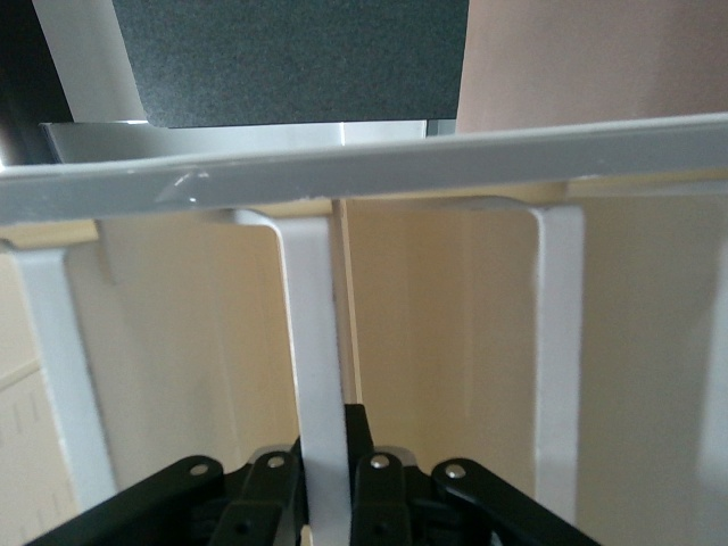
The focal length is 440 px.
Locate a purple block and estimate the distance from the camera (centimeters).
no purple block in view

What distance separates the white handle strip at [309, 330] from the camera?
11.2 cm

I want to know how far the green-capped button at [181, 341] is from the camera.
green-capped button not found

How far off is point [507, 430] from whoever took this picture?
17.1 cm

